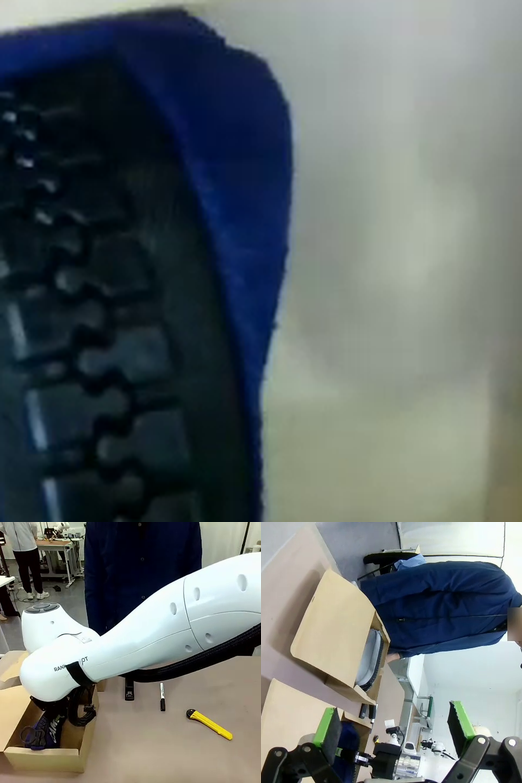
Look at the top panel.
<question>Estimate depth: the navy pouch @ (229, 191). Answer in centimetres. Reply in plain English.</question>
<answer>9.0 cm or so.</answer>
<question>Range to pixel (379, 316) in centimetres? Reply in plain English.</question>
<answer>18.5 cm from the camera.</answer>
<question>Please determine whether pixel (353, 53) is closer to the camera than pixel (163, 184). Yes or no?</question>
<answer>no</answer>
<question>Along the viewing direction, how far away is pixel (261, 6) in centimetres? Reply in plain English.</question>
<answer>About 15.9 cm from the camera.</answer>
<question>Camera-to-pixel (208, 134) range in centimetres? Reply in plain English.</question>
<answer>Approximately 9.0 cm.</answer>
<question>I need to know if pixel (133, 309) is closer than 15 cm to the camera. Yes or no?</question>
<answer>yes</answer>
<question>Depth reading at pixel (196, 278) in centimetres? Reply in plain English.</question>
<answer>Roughly 8.4 cm from the viewpoint.</answer>
